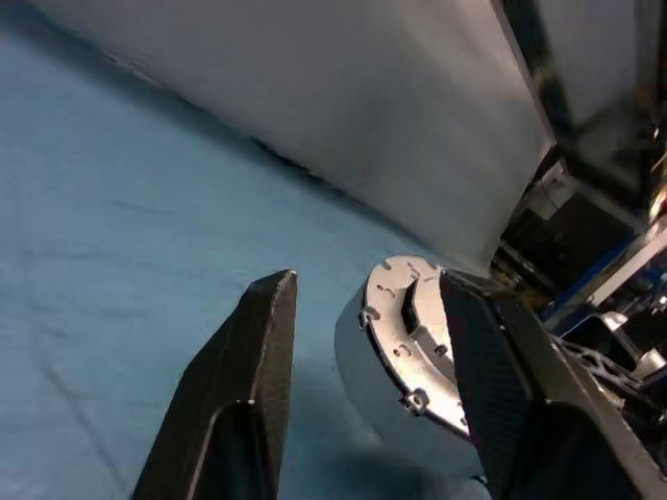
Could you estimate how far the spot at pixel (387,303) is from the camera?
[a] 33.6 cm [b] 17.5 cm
[b] 17.5 cm
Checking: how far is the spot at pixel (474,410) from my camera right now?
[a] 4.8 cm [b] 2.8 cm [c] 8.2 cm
[c] 8.2 cm
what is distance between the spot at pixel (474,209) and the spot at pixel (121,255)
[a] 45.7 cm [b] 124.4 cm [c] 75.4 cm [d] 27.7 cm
[c] 75.4 cm
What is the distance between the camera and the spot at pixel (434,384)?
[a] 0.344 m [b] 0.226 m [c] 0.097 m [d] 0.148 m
[d] 0.148 m
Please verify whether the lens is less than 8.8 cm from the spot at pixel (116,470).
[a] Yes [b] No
[b] No
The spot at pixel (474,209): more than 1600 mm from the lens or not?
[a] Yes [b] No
[b] No
